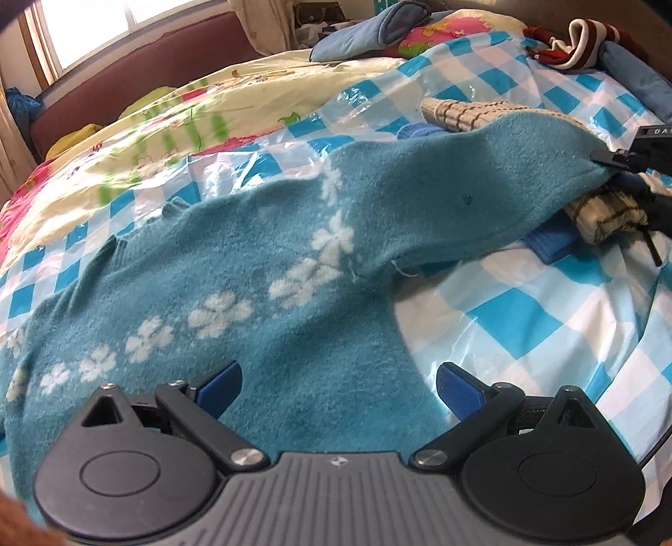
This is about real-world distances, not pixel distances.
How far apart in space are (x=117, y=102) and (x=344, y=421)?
2.081m

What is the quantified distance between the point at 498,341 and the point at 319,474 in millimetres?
169

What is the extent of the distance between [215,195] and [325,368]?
0.270m

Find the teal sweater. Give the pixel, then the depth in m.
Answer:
(261, 269), 0.257 m

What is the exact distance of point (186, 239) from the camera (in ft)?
0.966

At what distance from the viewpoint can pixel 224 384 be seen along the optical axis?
0.378ft

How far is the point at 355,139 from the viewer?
391 millimetres

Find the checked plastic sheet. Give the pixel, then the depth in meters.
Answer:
(524, 318), 0.193 meters

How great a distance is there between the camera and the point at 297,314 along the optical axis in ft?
0.733

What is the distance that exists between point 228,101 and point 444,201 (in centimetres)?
44.6

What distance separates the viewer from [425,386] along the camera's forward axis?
0.605 feet

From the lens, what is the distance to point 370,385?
188mm

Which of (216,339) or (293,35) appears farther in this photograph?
(293,35)

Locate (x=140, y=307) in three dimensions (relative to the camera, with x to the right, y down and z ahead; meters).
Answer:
(-0.185, 0.013, 0.252)

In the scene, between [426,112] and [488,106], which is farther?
[426,112]

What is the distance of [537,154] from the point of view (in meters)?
0.222

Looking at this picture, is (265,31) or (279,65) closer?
(279,65)

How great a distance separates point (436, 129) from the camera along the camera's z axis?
336 mm

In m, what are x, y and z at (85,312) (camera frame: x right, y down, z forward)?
(-0.283, 0.021, 0.266)
